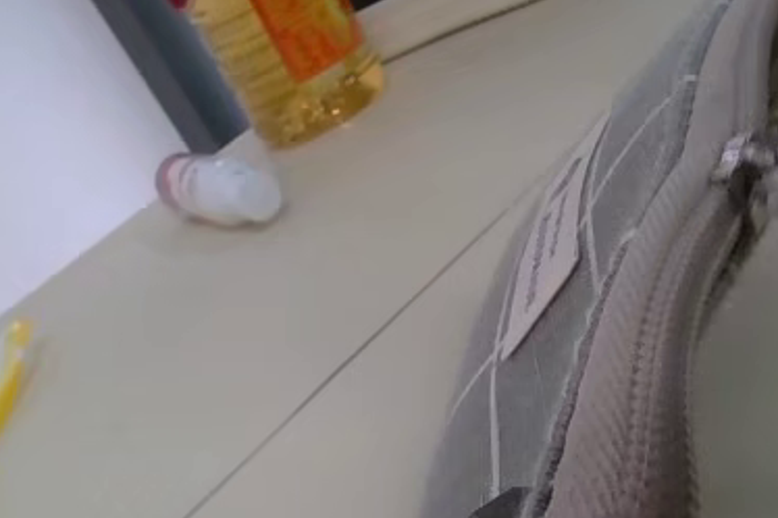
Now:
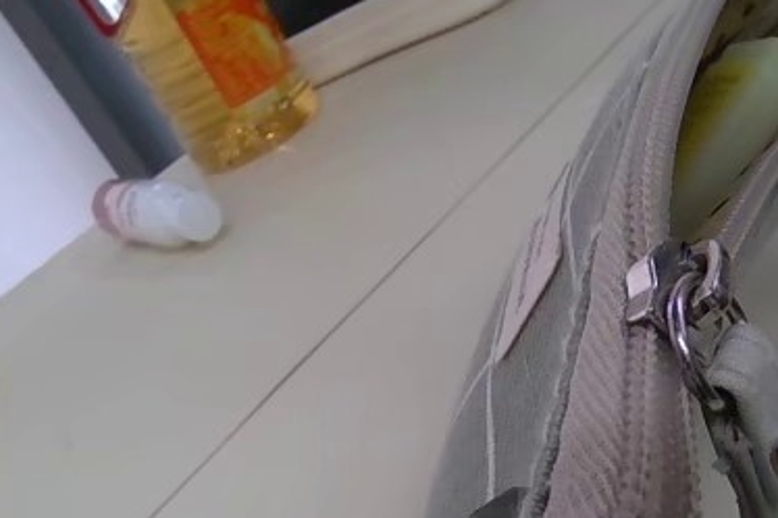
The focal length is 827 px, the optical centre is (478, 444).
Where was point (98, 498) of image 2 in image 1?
[142, 485]
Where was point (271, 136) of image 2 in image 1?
[336, 112]
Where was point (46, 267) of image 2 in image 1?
[110, 240]
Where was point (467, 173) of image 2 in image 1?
[535, 158]
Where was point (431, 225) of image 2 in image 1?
[495, 213]
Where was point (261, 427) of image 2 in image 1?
[308, 422]
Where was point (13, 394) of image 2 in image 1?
[69, 370]
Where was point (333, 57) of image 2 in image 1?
[404, 31]
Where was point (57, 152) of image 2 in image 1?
[128, 123]
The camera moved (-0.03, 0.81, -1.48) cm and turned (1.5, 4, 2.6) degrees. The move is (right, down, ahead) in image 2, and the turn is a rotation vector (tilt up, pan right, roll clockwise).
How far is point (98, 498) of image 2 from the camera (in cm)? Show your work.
In image 1: (142, 485)
Lens distortion: small
Corrected for the turn = (142, 485) rotated by (-1.5, -4, -2.6) degrees = (75, 525)
Disparity in y = 525 - 498 = 27 px
Pixels from centre = 525 - 444 = 81 px
Depth = (focal length * move down - pixels from centre * move ahead) / disparity = (827 * 0.81 - 81 * (-1.48)) / 27 = (669.87 - (-119.88)) / 27 = 789.75 / 27 = 29.2 cm
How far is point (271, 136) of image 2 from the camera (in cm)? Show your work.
In image 1: (336, 112)
Lens distortion: small
Corrected for the turn = (336, 112) rotated by (-1.5, -4, -2.6) degrees = (263, 140)
Disparity in x = 263 - 271 = -8 px, too small to triangulate
Depth by eye ≈ 52.9 cm
